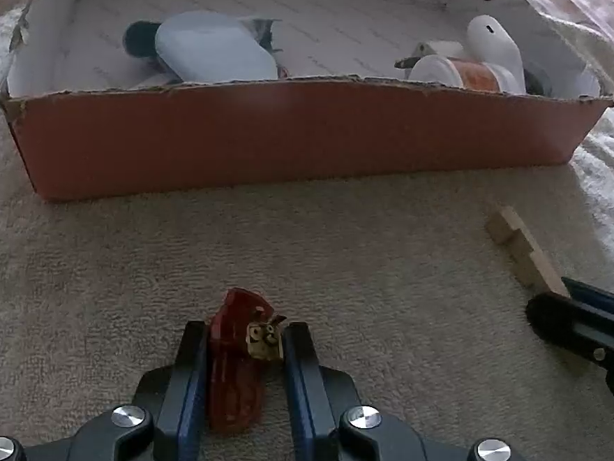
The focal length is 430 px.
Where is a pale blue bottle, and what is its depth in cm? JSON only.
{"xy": [211, 46], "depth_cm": 16.4}
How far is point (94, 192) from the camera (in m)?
0.143
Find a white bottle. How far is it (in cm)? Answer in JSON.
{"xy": [493, 46], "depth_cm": 17.1}
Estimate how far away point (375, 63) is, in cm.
21.4
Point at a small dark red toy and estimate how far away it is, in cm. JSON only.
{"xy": [239, 371], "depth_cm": 11.4}
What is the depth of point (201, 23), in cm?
17.2
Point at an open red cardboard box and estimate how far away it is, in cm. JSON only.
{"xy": [305, 140], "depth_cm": 14.1}
